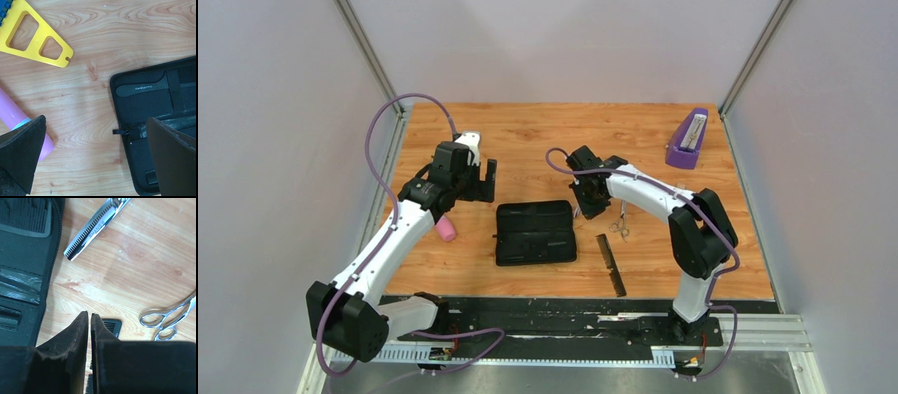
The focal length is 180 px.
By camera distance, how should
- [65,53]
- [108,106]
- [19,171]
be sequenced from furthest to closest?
[108,106] > [65,53] > [19,171]

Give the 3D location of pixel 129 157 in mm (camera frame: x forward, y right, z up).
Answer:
(310, 55, -105)

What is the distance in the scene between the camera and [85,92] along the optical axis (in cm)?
31.7

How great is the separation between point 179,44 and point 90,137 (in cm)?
23.1

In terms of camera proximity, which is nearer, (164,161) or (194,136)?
(164,161)

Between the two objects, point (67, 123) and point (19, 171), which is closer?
point (19, 171)

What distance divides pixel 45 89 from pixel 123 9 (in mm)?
198

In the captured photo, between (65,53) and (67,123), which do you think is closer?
(65,53)

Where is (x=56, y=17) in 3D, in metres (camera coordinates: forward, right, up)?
(0.309, -0.072, 0.141)

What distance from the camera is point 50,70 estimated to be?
0.315m

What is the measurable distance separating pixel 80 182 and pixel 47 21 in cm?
29.8

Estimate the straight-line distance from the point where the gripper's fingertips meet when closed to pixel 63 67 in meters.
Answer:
0.176

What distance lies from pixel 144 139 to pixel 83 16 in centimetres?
24.1

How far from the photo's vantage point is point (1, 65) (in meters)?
0.313

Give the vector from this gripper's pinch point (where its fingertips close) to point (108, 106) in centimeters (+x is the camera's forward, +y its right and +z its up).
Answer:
(17.0, 2.0, 0.3)

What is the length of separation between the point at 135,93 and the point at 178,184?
0.740ft

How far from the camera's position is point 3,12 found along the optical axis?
0.274 meters

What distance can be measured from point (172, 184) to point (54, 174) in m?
0.275

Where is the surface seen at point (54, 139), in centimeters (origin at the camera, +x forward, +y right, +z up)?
(32.2, -8.0, -7.6)

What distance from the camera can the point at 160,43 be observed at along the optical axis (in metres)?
0.313

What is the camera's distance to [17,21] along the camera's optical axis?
0.288m

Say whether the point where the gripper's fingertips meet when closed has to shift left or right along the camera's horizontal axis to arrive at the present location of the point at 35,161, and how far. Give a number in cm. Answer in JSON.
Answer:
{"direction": "left", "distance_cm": 4.2}

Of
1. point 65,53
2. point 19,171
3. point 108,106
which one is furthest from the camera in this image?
point 108,106

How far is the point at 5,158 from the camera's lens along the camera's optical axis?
0.269 feet

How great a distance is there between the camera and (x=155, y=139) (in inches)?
4.96

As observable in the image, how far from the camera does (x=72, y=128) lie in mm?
321

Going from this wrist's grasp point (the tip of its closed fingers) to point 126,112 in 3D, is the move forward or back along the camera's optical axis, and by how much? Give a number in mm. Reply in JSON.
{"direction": "forward", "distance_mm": 162}
